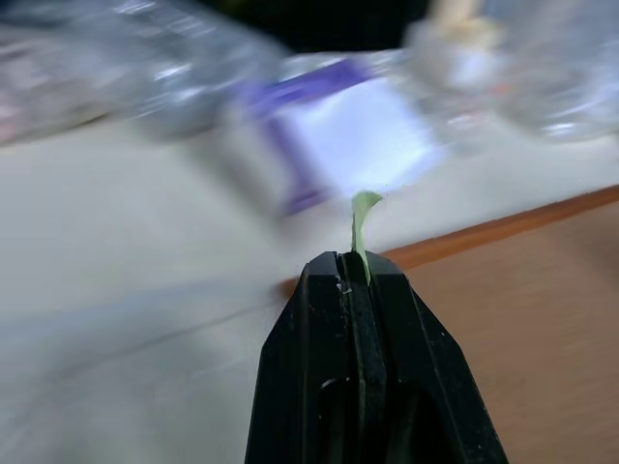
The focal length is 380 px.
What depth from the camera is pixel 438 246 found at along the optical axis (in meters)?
0.290

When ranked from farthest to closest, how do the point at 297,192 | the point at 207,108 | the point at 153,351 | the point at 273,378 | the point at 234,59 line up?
1. the point at 234,59
2. the point at 207,108
3. the point at 297,192
4. the point at 153,351
5. the point at 273,378

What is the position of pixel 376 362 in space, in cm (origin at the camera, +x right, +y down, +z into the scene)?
(1.1, 2.1, 6.1)

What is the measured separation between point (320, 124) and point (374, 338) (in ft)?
0.770

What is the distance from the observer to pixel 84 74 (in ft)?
1.056

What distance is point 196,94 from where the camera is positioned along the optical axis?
0.339 m

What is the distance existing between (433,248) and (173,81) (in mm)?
270

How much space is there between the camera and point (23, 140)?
12.95 inches

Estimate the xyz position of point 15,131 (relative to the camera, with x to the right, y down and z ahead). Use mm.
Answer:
(-252, -87, 322)

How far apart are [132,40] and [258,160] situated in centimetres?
17.3

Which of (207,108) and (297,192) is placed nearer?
(297,192)

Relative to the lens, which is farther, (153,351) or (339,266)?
(153,351)

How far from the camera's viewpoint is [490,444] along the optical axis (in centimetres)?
5.2

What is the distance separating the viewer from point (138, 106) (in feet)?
1.153

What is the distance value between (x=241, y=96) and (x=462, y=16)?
40.0cm

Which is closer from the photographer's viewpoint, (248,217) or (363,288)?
(363,288)

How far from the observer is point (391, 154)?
0.294 m

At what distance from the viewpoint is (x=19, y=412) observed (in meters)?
0.177

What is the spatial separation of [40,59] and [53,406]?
0.291 metres

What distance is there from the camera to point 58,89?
1.062 ft

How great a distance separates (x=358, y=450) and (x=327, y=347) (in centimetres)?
1.7

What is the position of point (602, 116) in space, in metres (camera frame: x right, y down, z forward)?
(0.371, -0.149, 0.478)

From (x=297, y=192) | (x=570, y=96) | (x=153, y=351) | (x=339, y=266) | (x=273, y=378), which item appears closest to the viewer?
(x=273, y=378)
